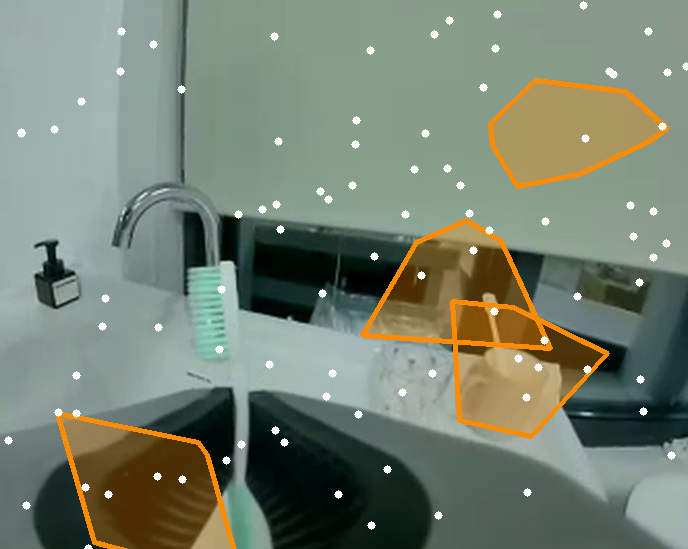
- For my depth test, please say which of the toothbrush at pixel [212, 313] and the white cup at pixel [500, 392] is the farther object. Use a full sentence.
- Comparing how far the toothbrush at pixel [212, 313] and the white cup at pixel [500, 392] are from the camera, the farther is the white cup.
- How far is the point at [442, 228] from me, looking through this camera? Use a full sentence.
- As far as I can tell, the point at [442, 228] is 617 millimeters from the camera.
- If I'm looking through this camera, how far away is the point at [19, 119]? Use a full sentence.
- As far as I can tell, the point at [19, 119] is 439 millimeters from the camera.
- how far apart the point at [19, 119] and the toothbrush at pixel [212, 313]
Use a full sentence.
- A straight line from the point at [19, 119] to the toothbrush at pixel [212, 313] would be 899 millimeters long.
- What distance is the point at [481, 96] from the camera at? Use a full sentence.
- The point at [481, 96] has a depth from the camera of 537 millimeters.
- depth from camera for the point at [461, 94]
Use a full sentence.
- As far as I can tell, the point at [461, 94] is 539 millimeters from the camera.
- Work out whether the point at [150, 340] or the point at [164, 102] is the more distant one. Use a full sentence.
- Between the point at [150, 340] and the point at [164, 102], the greater distance from the camera belongs to the point at [164, 102].
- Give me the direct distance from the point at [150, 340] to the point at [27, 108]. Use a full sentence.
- The actual distance between the point at [150, 340] and the point at [27, 108] is close to 675 millimeters.
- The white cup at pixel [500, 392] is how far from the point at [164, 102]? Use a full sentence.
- Measured point to point, the point at [164, 102] and the white cup at pixel [500, 392] are 788 millimeters apart.
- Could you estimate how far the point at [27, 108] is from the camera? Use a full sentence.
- Seen from the camera, the point at [27, 108] lies at a depth of 430 millimeters.
